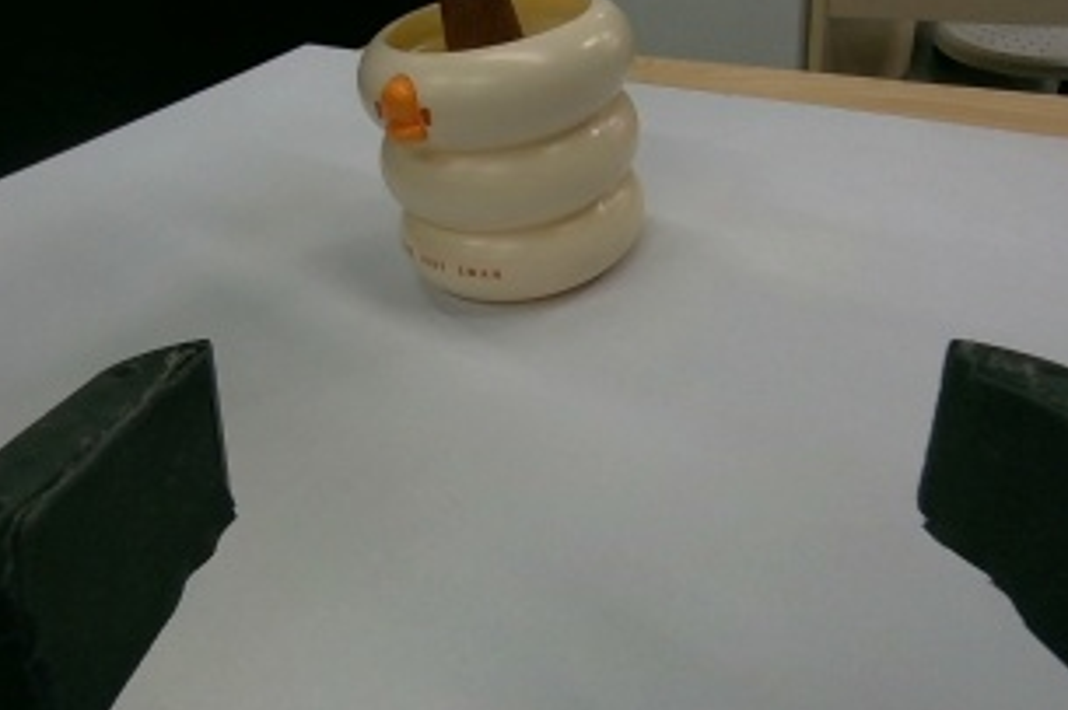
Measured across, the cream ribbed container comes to 9.4 cm.
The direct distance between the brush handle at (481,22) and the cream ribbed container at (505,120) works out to 5.1 cm.
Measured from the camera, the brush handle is 27.8 cm away.
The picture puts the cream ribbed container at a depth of 25.2 cm.
